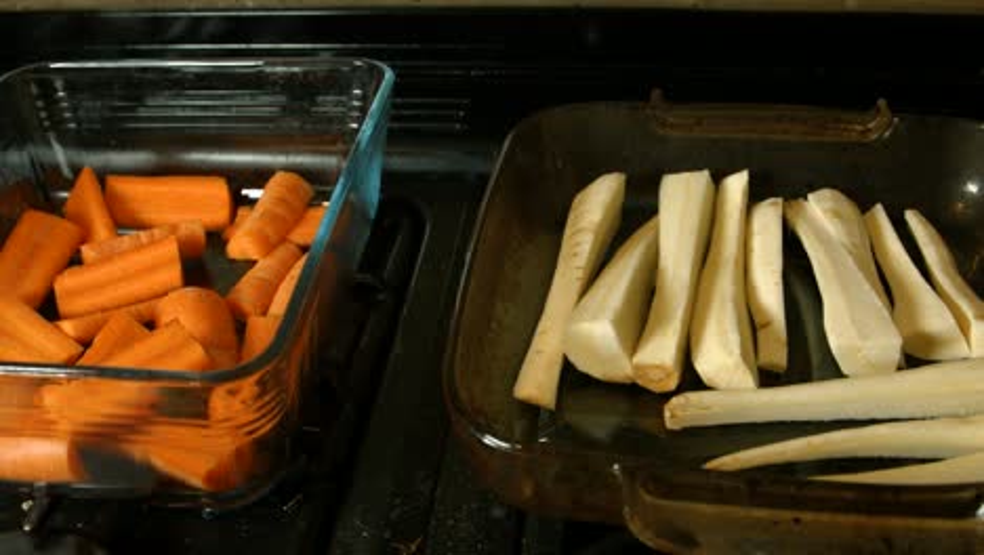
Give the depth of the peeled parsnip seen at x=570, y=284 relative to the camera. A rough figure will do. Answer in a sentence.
It's about 33 inches away.
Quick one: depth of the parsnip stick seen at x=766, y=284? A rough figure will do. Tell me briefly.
Roughly 33 inches.
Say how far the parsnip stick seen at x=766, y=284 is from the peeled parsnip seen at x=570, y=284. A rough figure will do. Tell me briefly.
Approximately 4 inches.
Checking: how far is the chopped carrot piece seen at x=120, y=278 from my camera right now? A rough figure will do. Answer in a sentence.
Its depth is about 34 inches.
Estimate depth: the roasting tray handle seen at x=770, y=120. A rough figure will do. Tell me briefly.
Approximately 35 inches.
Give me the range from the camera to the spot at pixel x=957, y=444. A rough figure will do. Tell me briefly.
About 29 inches from the camera.
